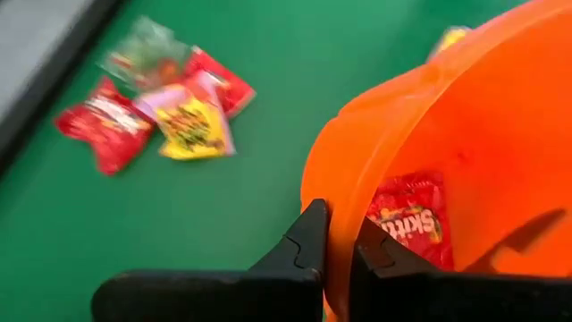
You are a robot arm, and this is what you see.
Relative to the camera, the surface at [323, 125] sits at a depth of 29.2 centimetres.
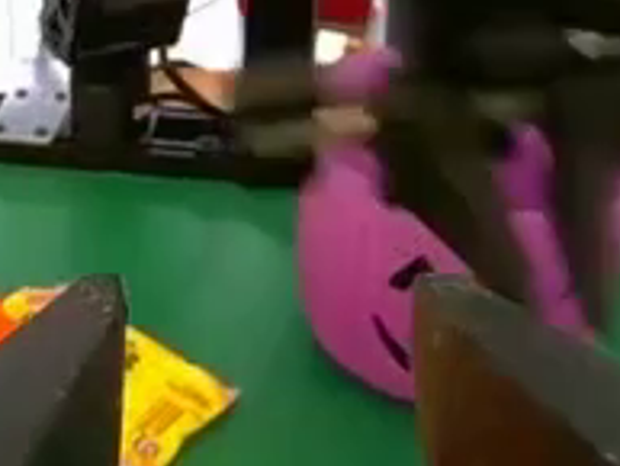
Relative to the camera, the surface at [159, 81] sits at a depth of 73.3 centimetres.
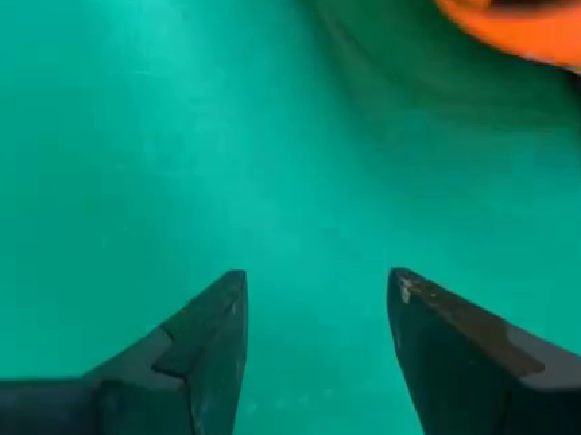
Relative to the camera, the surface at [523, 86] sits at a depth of 20.5 centimetres.
